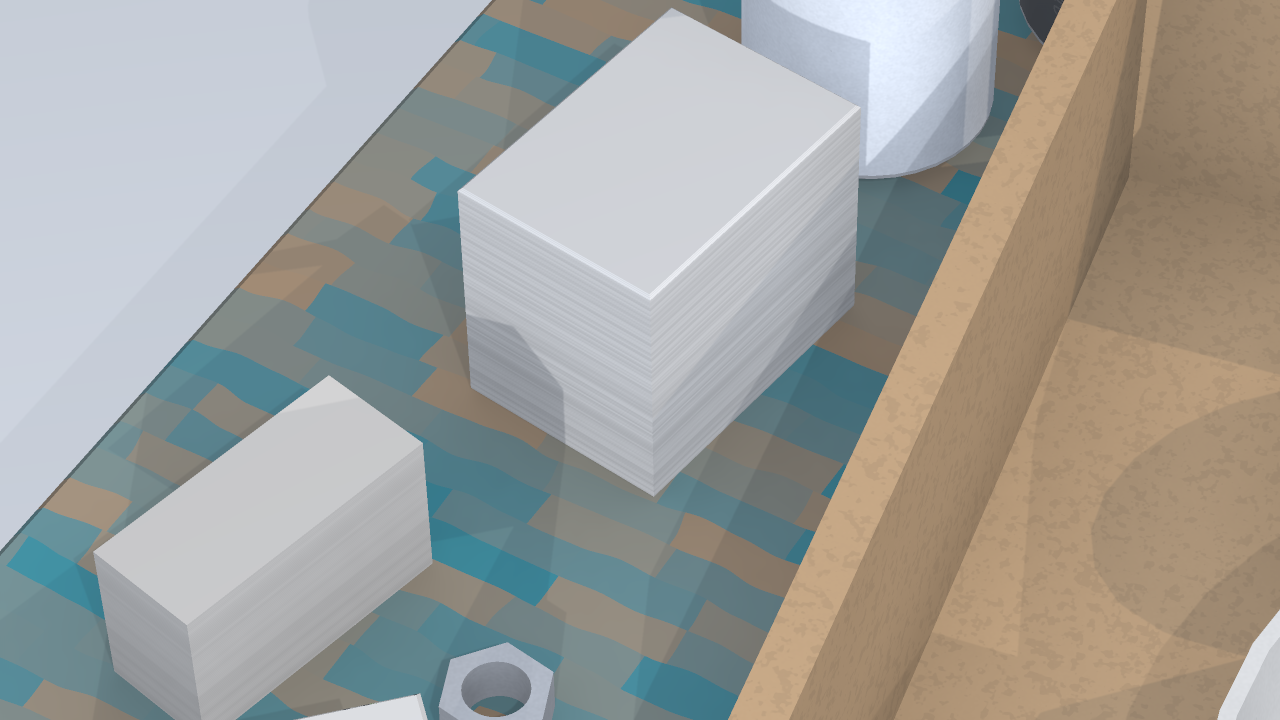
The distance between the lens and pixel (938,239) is 32.7 inches.
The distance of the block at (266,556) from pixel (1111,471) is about 6.6 inches.
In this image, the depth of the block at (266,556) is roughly 28.8 inches.
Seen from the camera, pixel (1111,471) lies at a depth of 30.9 inches.
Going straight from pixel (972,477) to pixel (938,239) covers 3.5 inches.
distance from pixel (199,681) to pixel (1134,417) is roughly 7.6 inches
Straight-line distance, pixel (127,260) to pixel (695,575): 42.7 inches.
